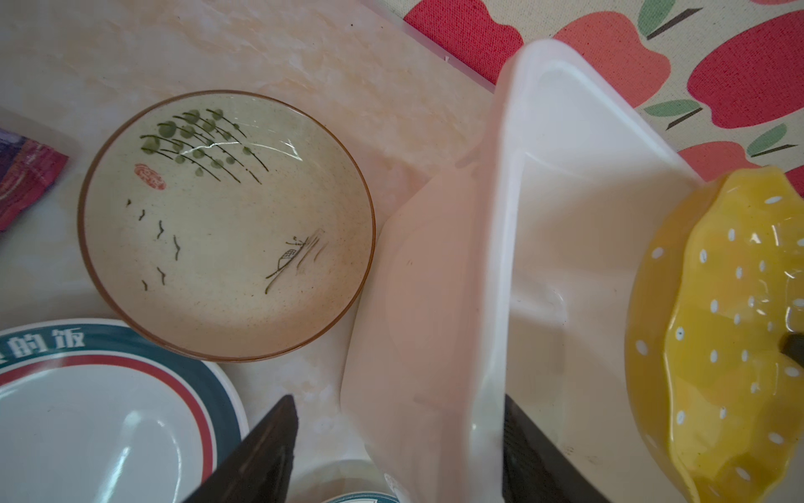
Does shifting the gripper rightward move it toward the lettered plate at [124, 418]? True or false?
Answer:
false
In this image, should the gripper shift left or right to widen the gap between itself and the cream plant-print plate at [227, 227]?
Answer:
right
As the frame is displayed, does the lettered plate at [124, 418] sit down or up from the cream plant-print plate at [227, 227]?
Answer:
down
